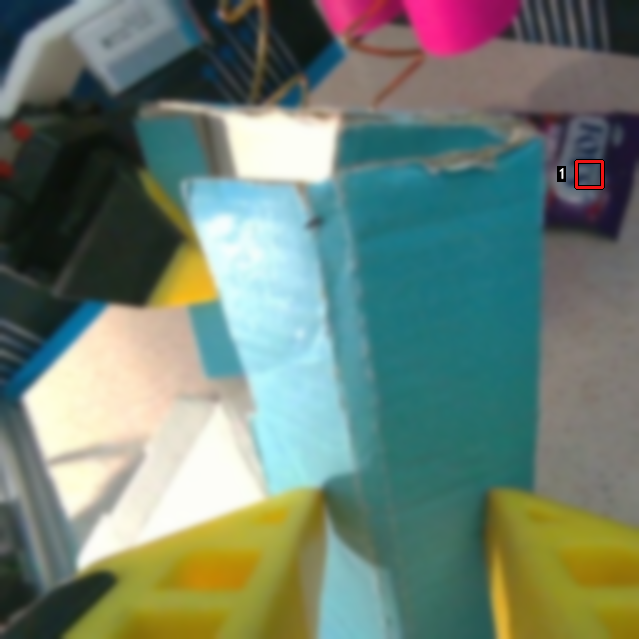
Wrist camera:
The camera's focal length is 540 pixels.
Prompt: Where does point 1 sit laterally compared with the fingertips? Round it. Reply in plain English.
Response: To be in line with point 1, the fingertips should slide 6 in to the right.

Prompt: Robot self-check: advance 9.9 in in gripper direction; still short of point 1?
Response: Yes

